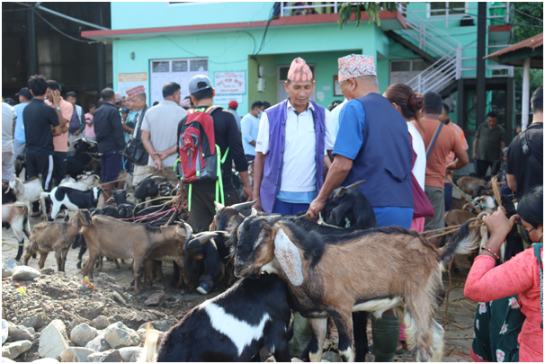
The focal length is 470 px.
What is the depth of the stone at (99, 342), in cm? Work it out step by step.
Opposite edges: (85, 347), (104, 338)
True size: about 15.6 cm
Size in the image = sqrt((104 - 85)^2 + (347 - 338)^2) = 21 px
Distance = focal length * true size / size in the image = 470 * 15.6 / 21 = 349.1 cm
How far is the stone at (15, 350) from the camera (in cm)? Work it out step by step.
Opposite edges: (1, 351), (31, 345)
True size: about 22.3 cm
Size in the image = sqrt((31 - 1)^2 + (351 - 345)^2) = 31 px
Distance = focal length * true size / size in the image = 470 * 22.3 / 31 = 338.1 cm
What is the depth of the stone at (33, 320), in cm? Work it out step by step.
Opposite edges: (22, 324), (46, 314)
True size: about 22.0 cm
Size in the image = sqrt((46 - 22)^2 + (324 - 314)^2) = 26 px
Distance = focal length * true size / size in the image = 470 * 22.0 / 26 = 397.7 cm
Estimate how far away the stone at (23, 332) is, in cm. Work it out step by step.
Opposite edges: (8, 331), (35, 332)
True size: about 20.4 cm
Size in the image = sqrt((35 - 8)^2 + (332 - 331)^2) = 27 px
Distance = focal length * true size / size in the image = 470 * 20.4 / 27 = 355.1 cm
